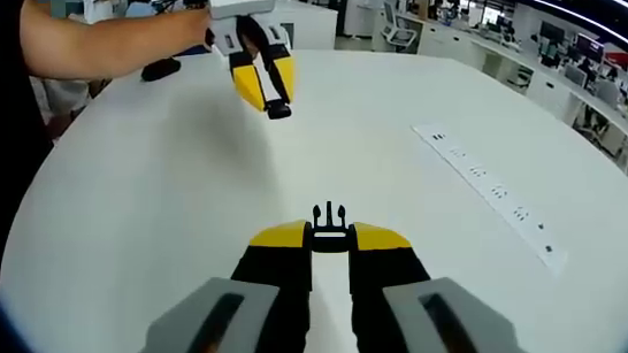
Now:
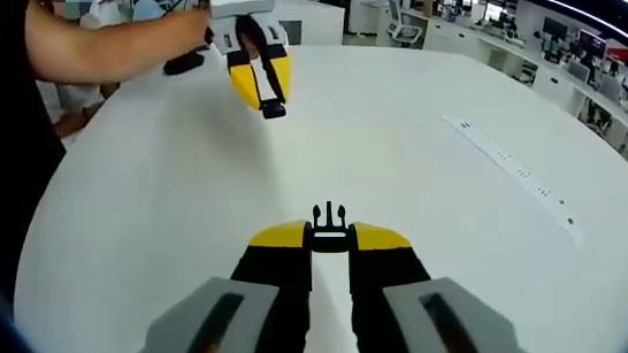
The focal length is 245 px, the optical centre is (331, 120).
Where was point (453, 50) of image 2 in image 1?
[448, 54]
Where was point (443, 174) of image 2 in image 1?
[401, 193]
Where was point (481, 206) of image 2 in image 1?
[440, 231]
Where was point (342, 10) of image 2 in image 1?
[335, 13]
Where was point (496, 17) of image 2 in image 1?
[493, 21]
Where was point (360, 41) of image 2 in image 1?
[355, 45]
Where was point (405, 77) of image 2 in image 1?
[382, 83]
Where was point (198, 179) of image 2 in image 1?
[150, 188]
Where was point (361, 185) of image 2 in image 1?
[304, 203]
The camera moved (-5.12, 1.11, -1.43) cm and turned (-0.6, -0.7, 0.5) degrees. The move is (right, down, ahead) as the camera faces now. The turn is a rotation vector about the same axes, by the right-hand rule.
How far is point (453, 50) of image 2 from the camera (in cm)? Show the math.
In image 1: (448, 54)
Lens distortion: too large to triangulate
Estimated depth ~ 239.2 cm
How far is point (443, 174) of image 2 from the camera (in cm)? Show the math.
In image 1: (401, 193)
Lens distortion: too large to triangulate
Estimated depth ~ 25.2 cm
